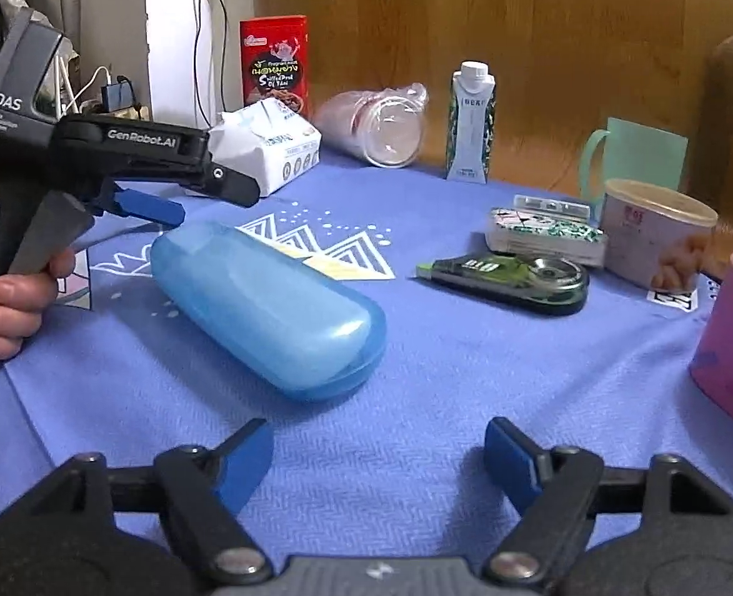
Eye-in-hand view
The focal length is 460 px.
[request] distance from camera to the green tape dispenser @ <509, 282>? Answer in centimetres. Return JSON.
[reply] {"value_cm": 23.9}
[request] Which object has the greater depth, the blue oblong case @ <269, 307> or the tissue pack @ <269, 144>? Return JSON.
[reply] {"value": "tissue pack"}
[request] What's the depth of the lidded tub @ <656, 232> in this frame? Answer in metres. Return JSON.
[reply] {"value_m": 0.245}
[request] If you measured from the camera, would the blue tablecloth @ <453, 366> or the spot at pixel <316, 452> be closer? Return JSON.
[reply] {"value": "spot at pixel <316, 452>"}
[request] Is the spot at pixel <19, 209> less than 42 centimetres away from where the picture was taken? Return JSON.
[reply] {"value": true}
